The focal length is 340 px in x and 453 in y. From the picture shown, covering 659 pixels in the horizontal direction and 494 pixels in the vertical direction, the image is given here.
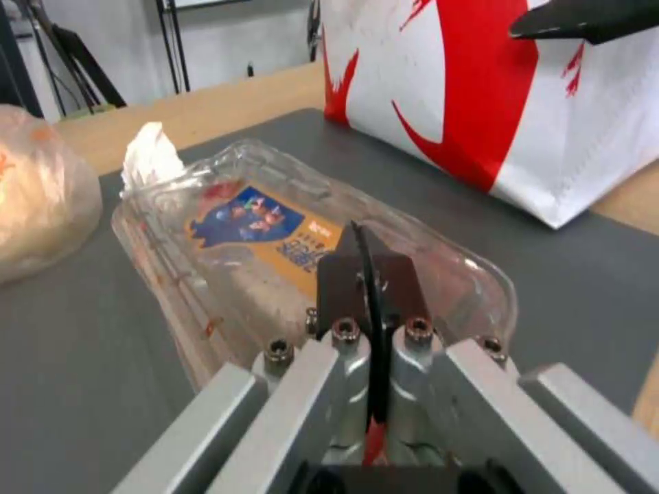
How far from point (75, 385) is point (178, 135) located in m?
0.31

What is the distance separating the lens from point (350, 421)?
92 millimetres

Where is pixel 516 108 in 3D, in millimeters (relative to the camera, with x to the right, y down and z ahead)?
(117, -64, 205)

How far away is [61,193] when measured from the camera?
0.719ft

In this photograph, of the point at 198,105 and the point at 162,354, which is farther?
the point at 198,105

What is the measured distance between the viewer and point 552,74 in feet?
0.62

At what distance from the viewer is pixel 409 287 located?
111 millimetres

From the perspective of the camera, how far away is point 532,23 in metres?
0.16

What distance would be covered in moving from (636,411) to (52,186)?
0.33 meters

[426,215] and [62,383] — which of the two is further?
[426,215]

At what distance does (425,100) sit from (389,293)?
17.6cm

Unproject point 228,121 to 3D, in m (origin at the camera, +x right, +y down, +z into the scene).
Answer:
(-0.132, -0.125, 0.445)

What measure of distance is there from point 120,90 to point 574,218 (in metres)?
3.11

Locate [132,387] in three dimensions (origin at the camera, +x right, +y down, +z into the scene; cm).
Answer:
(-8.9, 4.9, 15.1)

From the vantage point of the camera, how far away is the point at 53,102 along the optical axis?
1311 millimetres

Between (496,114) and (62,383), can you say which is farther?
(496,114)

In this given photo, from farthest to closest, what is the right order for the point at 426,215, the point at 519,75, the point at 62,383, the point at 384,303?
the point at 426,215 > the point at 519,75 > the point at 62,383 > the point at 384,303

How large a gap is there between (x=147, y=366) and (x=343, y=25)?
253mm

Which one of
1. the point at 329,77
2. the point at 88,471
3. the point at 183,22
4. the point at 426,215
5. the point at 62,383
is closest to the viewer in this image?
the point at 88,471

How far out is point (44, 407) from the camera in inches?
5.74

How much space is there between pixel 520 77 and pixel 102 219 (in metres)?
0.31

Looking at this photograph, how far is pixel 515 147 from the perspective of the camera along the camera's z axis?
8.42 inches

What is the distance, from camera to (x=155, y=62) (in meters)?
2.71
